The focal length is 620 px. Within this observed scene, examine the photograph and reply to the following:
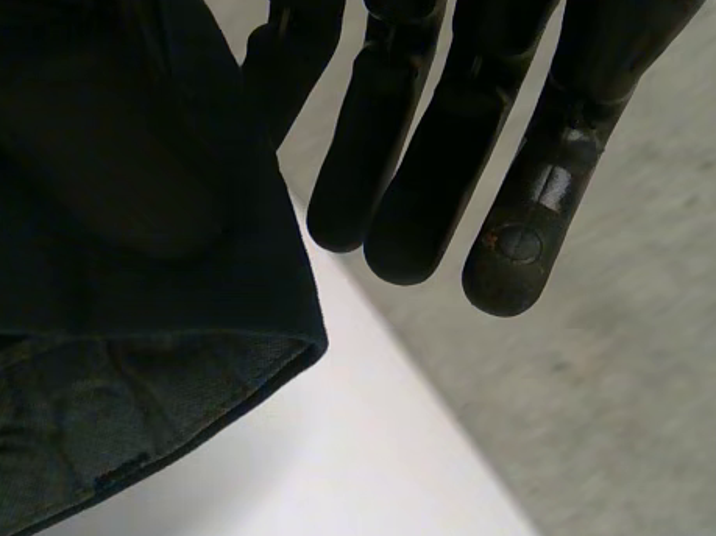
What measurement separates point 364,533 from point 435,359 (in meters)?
0.24

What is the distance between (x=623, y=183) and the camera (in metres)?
0.51

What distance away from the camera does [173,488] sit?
0.850 feet

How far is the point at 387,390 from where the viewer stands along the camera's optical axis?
49.9cm

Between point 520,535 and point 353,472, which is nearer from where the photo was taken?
point 353,472

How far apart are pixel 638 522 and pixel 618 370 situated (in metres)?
0.14

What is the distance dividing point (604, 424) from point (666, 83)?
0.28m

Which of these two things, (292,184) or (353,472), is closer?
(353,472)

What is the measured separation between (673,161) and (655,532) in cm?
30.8

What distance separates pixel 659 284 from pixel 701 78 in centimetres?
15.7

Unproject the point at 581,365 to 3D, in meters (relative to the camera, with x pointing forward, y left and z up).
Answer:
(0.530, -0.188, -0.083)

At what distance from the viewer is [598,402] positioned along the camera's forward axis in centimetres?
52.9

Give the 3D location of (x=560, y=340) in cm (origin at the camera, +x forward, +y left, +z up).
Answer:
(53.3, -17.2, -6.2)

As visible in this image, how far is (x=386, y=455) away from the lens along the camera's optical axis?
0.43 metres

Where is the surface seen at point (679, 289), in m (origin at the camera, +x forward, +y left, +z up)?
(0.499, -0.252, -0.017)

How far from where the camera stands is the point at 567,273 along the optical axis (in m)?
0.53

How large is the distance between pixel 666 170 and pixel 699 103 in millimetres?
52

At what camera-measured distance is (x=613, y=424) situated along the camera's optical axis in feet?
1.73

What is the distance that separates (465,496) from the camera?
49.1 centimetres

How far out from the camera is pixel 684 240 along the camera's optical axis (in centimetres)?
49.4

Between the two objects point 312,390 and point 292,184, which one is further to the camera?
point 292,184
